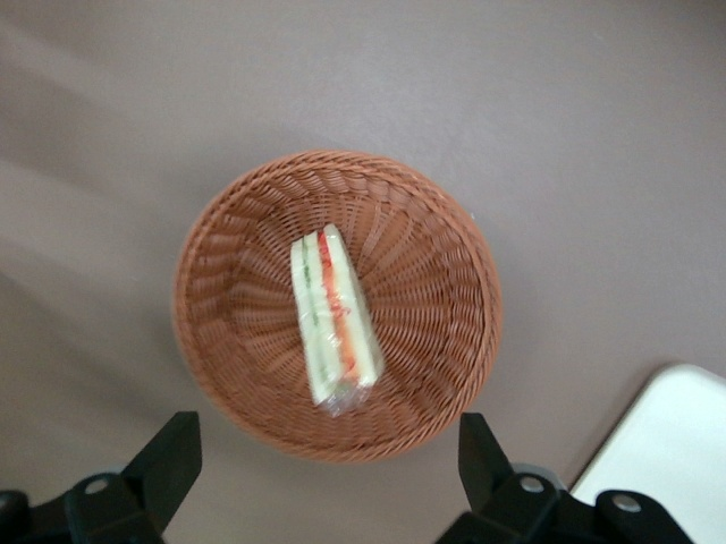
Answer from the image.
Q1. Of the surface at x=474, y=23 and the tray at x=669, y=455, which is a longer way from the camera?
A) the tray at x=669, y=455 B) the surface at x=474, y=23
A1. A)

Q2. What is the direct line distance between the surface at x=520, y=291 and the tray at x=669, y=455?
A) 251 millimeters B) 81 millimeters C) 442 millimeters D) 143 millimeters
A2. A)

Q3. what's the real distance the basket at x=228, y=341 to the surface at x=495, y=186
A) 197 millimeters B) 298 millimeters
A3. B)

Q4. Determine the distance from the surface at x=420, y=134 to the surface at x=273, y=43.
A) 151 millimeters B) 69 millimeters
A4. A)

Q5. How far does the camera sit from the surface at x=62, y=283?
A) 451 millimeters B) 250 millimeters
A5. A)

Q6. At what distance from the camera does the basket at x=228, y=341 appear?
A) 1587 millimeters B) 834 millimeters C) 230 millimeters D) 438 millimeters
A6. D)

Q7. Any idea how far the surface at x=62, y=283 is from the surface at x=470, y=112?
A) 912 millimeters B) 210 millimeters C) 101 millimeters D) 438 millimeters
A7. D)

